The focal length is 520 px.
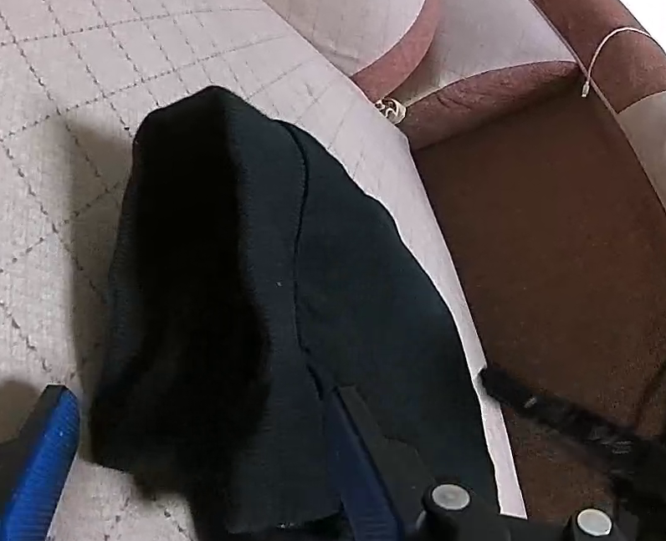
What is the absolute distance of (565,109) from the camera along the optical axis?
78.1 cm

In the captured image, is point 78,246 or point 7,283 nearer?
point 7,283

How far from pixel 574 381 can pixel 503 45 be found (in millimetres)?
522

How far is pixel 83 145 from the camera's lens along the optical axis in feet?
0.54

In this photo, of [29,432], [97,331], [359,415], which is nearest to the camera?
[29,432]

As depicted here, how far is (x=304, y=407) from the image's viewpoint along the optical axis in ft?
0.46

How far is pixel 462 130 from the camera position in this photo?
2.804ft

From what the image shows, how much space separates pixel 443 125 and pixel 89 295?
0.78 m

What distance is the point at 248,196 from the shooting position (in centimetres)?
15.3

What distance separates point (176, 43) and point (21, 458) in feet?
0.81

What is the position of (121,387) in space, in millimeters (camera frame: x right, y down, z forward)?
(-55, 32, 127)

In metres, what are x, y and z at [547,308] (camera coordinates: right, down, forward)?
(0.318, 0.055, 0.709)

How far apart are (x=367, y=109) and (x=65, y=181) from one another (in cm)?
55.3

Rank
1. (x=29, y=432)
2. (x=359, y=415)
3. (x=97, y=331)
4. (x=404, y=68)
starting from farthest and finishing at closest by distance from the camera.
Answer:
1. (x=404, y=68)
2. (x=97, y=331)
3. (x=359, y=415)
4. (x=29, y=432)

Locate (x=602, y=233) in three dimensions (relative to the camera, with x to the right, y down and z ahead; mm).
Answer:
(414, -51, 703)

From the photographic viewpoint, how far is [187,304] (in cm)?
14.3

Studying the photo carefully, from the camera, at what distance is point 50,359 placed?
0.12 meters

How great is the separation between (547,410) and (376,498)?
0.676 ft

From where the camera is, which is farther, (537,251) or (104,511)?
(537,251)

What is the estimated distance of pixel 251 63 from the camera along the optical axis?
0.35m

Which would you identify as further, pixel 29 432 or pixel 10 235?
pixel 10 235

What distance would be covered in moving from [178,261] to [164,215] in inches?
0.64

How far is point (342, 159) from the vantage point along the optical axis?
42.6 centimetres
